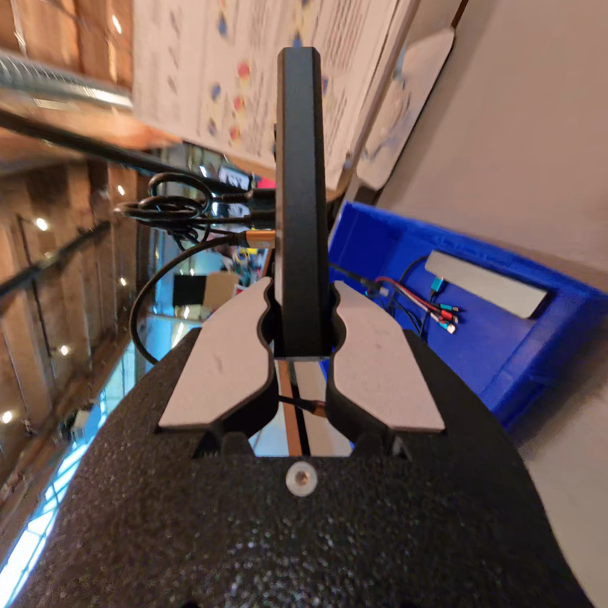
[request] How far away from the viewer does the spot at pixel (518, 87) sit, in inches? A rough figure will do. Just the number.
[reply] 10
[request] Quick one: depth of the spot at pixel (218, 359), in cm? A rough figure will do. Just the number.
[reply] 8
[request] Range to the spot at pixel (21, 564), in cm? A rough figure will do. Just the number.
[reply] 380
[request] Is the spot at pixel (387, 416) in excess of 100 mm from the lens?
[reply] Nope.
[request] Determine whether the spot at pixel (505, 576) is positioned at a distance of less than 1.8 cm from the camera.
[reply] Nope.
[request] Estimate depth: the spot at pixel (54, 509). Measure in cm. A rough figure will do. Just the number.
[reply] 435
